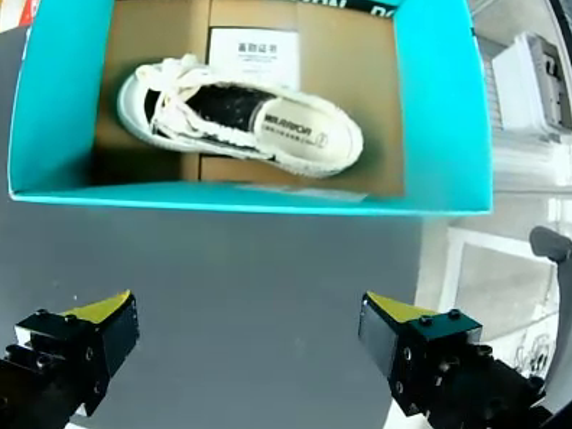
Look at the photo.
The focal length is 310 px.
Estimate the shoe near (x=184, y=109)'s real width, not how big it looks in the image. around 7.2 centimetres
